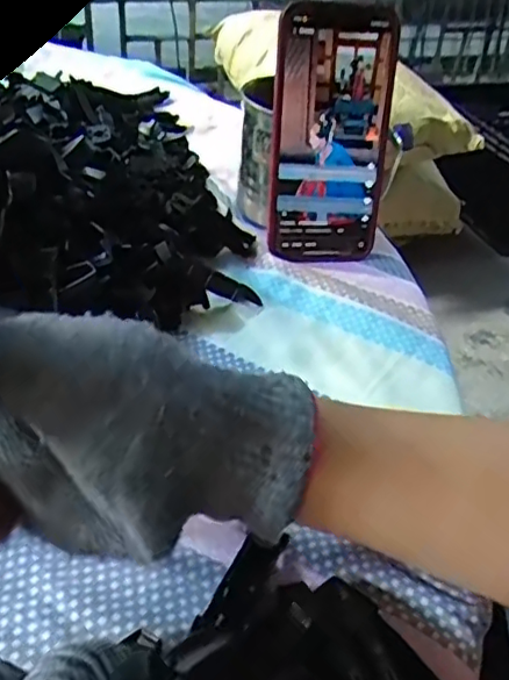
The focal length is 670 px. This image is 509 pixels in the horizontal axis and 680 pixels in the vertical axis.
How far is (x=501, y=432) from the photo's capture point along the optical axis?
0.922 feet

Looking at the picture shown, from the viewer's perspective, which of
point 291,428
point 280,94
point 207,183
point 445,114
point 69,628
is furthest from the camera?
point 445,114

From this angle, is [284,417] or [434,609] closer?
[284,417]

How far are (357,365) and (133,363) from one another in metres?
0.215

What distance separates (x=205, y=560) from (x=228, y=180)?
0.353 metres

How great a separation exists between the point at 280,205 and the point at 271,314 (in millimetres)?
86

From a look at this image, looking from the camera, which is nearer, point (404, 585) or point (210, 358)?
point (404, 585)

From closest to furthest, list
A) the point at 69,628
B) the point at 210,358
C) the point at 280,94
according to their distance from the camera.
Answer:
the point at 69,628, the point at 210,358, the point at 280,94

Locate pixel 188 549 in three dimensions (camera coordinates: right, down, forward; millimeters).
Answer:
(-28, 89, 283)

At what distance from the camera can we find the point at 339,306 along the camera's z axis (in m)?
0.429

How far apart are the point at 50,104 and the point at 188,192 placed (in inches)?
4.47

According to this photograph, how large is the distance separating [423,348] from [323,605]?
0.193 meters

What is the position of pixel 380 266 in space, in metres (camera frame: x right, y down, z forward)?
(0.090, -0.052, 0.477)

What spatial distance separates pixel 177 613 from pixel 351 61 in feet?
1.126

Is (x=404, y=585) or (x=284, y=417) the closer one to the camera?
(x=284, y=417)

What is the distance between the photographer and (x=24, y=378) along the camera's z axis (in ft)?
0.612

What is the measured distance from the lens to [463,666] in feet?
0.843

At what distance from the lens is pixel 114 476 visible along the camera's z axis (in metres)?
0.202

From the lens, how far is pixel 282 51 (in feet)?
1.389

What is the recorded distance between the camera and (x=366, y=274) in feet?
1.526

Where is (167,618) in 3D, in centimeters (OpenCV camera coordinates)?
(-3.4, 11.0, 26.1)

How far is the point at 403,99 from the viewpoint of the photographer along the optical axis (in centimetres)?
178.7

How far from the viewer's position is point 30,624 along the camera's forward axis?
0.255 meters
